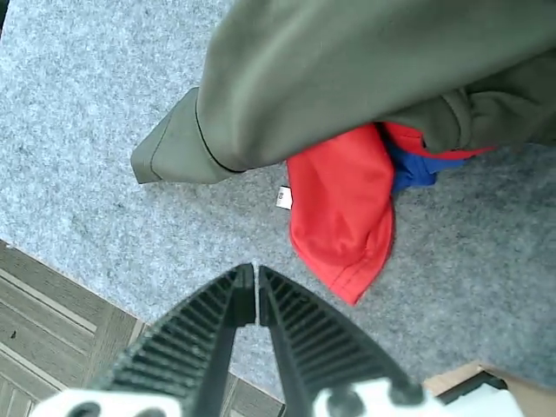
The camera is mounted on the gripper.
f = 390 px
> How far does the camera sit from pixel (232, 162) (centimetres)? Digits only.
22.5
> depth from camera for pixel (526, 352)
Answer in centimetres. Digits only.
22.7
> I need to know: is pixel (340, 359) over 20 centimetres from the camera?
no
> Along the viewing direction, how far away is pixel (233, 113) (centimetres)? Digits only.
20.6
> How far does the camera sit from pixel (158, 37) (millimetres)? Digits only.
285
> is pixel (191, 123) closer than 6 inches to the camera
no
